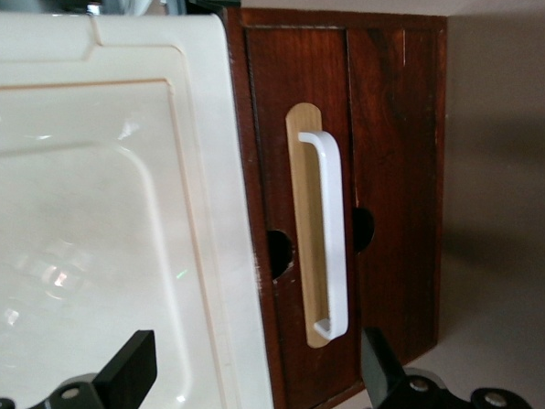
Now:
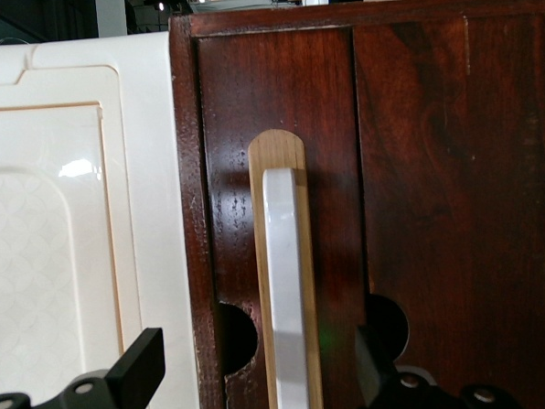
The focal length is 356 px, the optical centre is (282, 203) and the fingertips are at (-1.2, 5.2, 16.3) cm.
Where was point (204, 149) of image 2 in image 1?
[255, 118]
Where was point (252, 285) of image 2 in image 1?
[290, 216]
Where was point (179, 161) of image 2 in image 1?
[238, 128]
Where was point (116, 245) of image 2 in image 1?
[192, 199]
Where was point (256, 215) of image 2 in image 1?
[294, 165]
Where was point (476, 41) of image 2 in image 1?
[408, 45]
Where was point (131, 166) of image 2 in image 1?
[200, 134]
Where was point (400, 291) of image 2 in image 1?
[371, 204]
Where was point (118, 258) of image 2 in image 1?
[193, 209]
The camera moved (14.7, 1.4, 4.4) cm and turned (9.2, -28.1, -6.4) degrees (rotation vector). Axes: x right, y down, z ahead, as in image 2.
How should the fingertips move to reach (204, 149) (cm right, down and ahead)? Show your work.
Same point in image 1: (255, 118)
Lens distortion: small
Without the rotation = (255, 118) rotated by (-9.2, 28.1, 6.4) degrees = (445, 180)
Disparity in x = 445 - 204 = 241 px
Pixels from centre = 445 - 282 = 163 px
Depth = (focal length * move right - pixels from centre * move ahead) / disparity = (356 * 14.7 - 163 * 4.4) / 241 = (5233.2 - 717.2) / 241 = 4516 / 241 = 18.7 cm
Right of the camera = (x - centre x) * depth / focal length = (204 - 282) * 18.7 / 356 = -4.1 cm
Down from the camera = (y - centre y) * depth / focal length = (149 - 203) * 18.7 / 356 = -2.8 cm
Offset = (right, down, depth) - fingertips = (-4.1, -2.8, 18.7) - (-1.2, 5.2, 16.3) = (-2.9, -8.0, 2.4) cm
Between the fingers? no
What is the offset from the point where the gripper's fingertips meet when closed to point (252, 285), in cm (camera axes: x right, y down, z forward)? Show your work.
Same point in image 1: (290, 216)
Lens distortion: small
Without the rotation = (290, 216) rotated by (-9.2, 28.1, 6.4) degrees = (479, 294)
Disparity in x = 479 - 252 = 227 px
Pixels from centre = 479 - 282 = 197 px
Depth = (focal length * move right - pixels from centre * move ahead) / disparity = (356 * 14.7 - 197 * 4.4) / 227 = (5233.2 - 866.8) / 227 = 4366.4 / 227 = 19.2 cm
Right of the camera = (x - centre x) * depth / focal length = (252 - 282) * 19.2 / 356 = -1.6 cm
Down from the camera = (y - centre y) * depth / focal length = (285 - 203) * 19.2 / 356 = 4.4 cm
Offset = (right, down, depth) - fingertips = (-1.6, 4.4, 19.2) - (-1.2, 5.2, 16.3) = (-0.4, -0.8, 2.9) cm
Between the fingers? no
